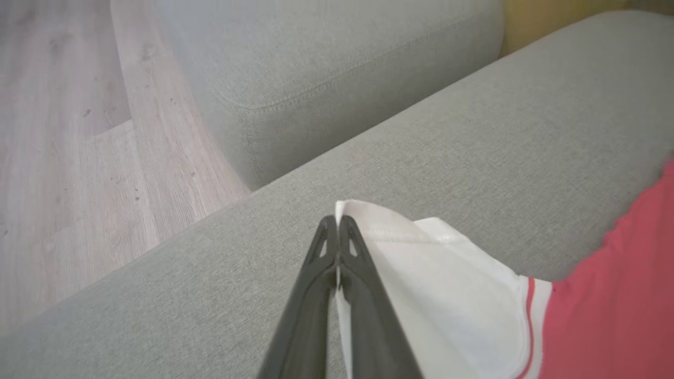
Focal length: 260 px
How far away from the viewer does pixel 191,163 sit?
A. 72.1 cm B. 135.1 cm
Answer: A. 72.1 cm
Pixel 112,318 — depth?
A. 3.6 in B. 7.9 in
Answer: B. 7.9 in
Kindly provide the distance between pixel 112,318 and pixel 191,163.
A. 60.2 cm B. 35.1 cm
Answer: A. 60.2 cm
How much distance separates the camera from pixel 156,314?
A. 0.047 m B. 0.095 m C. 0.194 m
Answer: C. 0.194 m
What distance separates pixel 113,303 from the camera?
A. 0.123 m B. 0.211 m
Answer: B. 0.211 m
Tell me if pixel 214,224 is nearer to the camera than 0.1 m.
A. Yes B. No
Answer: B. No
